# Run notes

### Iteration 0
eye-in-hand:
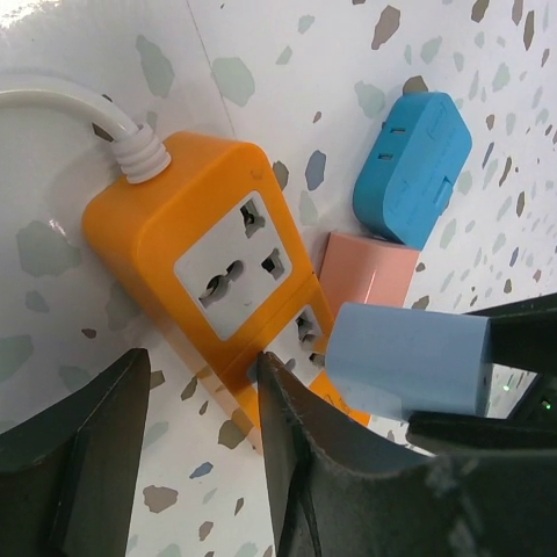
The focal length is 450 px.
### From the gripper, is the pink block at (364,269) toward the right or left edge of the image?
right

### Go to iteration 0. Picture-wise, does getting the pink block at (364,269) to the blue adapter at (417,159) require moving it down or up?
up


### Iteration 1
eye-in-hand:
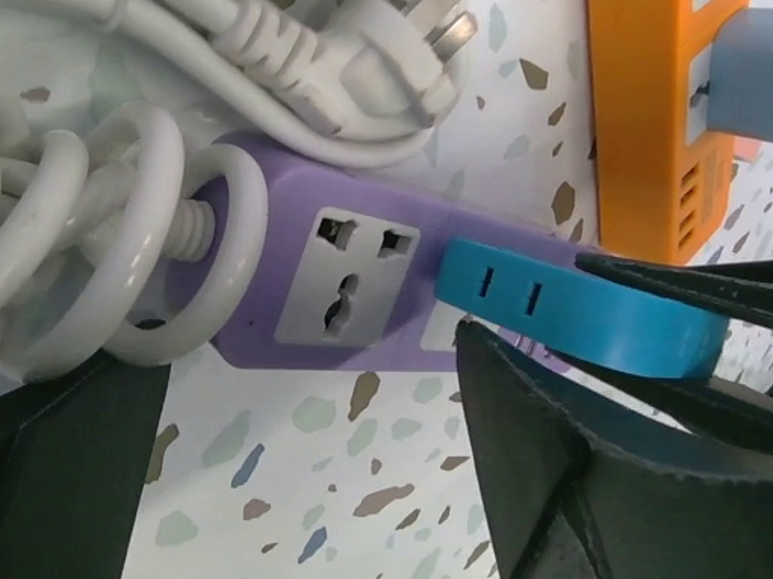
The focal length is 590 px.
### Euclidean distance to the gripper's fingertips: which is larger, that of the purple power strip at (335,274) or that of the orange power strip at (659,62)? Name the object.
the orange power strip

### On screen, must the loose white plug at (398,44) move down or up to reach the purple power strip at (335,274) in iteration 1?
down

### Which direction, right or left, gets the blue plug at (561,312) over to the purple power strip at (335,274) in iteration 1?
left

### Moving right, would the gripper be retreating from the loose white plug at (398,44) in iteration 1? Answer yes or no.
no

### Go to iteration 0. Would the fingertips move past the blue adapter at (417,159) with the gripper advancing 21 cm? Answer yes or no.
yes

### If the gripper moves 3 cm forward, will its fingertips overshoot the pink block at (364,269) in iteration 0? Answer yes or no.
no

